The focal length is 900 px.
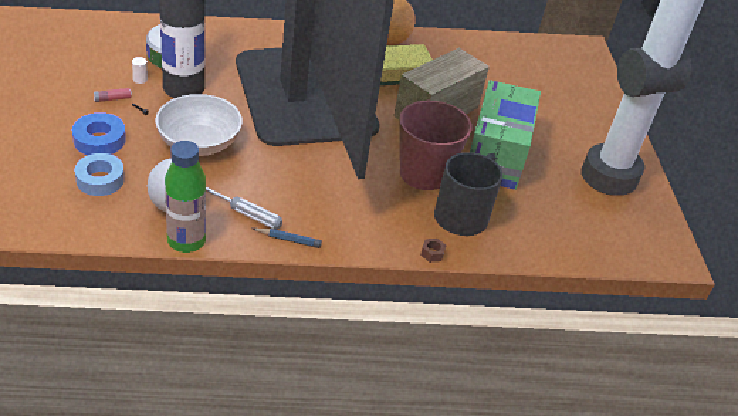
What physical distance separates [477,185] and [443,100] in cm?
15.2

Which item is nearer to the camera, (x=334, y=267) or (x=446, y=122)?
(x=334, y=267)

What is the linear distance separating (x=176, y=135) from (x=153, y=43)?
0.18 metres

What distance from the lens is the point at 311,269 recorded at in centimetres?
105.2

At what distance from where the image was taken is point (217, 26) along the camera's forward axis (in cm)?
139.4

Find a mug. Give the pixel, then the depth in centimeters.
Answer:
(466, 202), 107.9 centimeters

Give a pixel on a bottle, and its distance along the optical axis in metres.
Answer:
[185,199], 0.978 metres

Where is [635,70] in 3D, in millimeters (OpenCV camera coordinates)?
(307, -160, 1099)

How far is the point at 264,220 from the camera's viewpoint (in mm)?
1074

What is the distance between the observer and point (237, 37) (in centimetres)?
137.7

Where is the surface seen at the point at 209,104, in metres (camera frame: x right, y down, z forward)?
(-0.215, -0.140, 1.205)

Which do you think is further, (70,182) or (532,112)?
(532,112)

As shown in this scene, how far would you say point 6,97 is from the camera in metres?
1.20

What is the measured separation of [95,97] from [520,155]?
56.9 centimetres

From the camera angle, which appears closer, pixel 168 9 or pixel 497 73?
pixel 168 9

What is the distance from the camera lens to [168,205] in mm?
995

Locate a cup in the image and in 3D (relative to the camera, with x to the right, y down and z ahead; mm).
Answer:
[430, 127], at (78, -104, 1184)

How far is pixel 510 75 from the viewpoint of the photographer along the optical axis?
1.38 metres

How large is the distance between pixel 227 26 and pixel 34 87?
12.63 inches

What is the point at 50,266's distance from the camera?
1.02 meters

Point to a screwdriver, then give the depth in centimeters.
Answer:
[251,210], 107.8 centimeters
